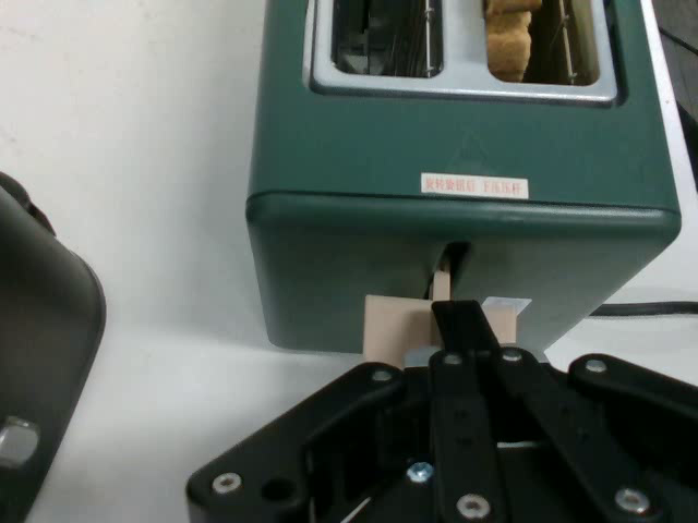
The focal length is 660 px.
Does the lever near [387, 327] lie beyond 10 cm of the camera?
Yes
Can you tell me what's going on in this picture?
A black robot gripper is at the tan lever of a green toaster with bread in one slot, on a white surface.
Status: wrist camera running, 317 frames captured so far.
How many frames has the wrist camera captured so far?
317 frames
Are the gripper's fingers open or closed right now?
They look closed
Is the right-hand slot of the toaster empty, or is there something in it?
It has bread in it
